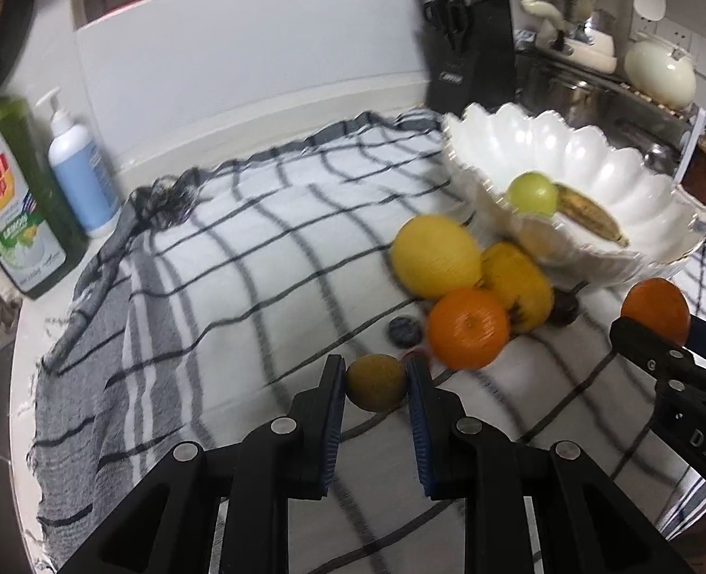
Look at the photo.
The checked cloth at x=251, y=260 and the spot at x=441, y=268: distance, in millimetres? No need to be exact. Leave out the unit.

154

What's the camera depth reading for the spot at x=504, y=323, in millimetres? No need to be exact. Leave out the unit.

173

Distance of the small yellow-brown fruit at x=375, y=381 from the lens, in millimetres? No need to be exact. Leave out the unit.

108

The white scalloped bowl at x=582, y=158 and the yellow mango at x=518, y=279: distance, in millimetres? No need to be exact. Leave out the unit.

275

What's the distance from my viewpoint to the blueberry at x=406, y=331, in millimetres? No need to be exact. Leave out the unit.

197

